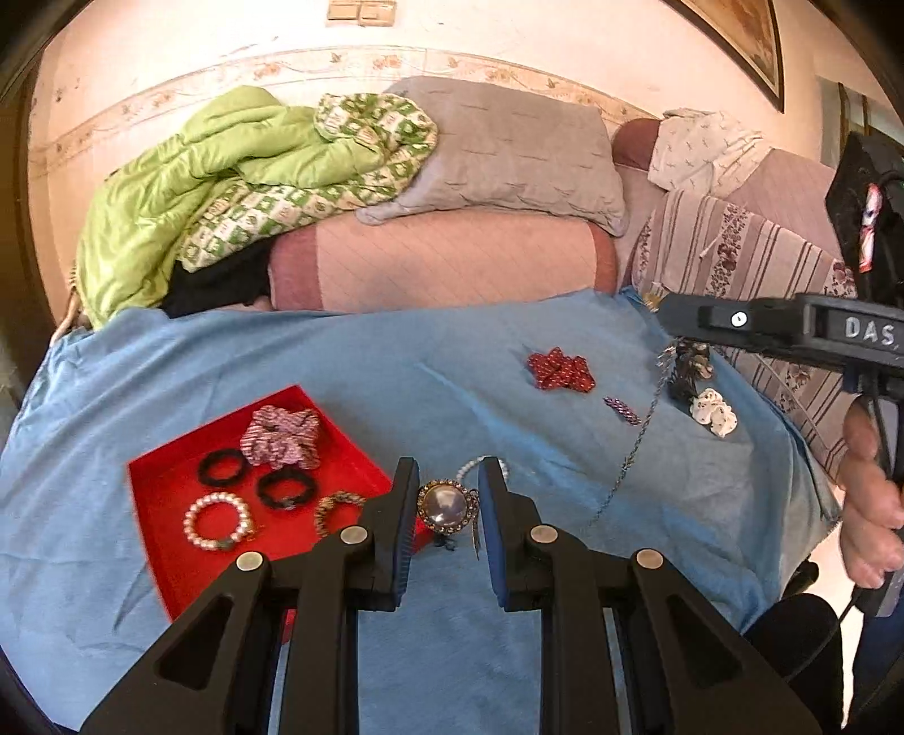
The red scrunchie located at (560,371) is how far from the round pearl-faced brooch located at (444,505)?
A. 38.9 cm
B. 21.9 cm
A.
